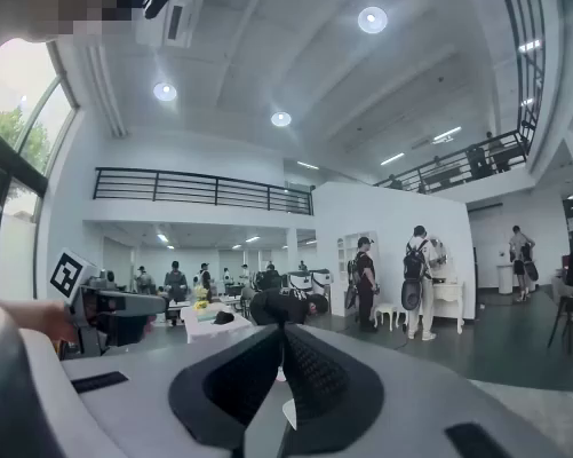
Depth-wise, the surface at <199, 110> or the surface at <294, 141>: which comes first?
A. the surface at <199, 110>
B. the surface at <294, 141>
A
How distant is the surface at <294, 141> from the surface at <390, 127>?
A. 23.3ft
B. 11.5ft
B
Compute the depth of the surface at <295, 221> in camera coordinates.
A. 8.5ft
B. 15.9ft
B
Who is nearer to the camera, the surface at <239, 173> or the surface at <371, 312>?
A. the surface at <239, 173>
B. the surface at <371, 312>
B
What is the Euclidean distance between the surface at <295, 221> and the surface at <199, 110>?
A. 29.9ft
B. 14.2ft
B
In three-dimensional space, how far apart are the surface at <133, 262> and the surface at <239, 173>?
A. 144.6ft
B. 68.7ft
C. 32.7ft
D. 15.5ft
D
